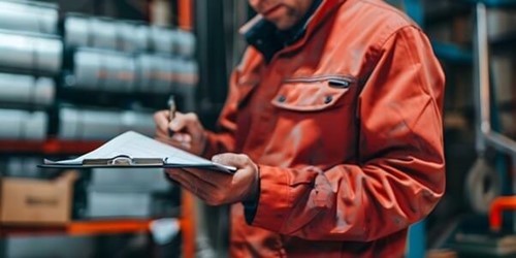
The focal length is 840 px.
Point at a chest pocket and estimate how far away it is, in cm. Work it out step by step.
Location: (315, 93)
Edge pixels: (271, 100), (354, 89)
Span in the image = √((354 - 271)² + (100 - 89)²) = 84 px
Physical span ≈ 13.8 cm
Distance from the camera = focal length · physical span / span in the image = 840 · 13.8 / 84 = 138.0 cm
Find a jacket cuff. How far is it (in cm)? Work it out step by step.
Location: (272, 199)
Edge pixels: (269, 229), (275, 167)
Span in the image = √((275 - 269)² + (229 - 167)²) = 62 px
Physical span ≈ 9.4 cm
Distance from the camera = focal length · physical span / span in the image = 840 · 9.4 / 62 = 127.4 cm
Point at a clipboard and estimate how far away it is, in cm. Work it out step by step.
Location: (137, 156)
Edge pixels: (44, 160), (234, 168)
Span in the image = √((234 - 44)² + (168 - 160)²) = 190 px
Physical span ≈ 28.0 cm
Distance from the camera = focal length · physical span / span in the image = 840 · 28.0 / 190 = 123.8 cm
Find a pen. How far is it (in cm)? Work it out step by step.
Location: (171, 111)
Edge pixels: (170, 135), (171, 95)
Span in the image = √((171 - 170)² + (135 - 95)²) = 40 px
Physical span ≈ 7.7 cm
Distance from the camera = focal length · physical span / span in the image = 840 · 7.7 / 40 = 161.7 cm
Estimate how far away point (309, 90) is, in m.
1.410
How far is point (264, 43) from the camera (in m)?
1.551
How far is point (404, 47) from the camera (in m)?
1.337
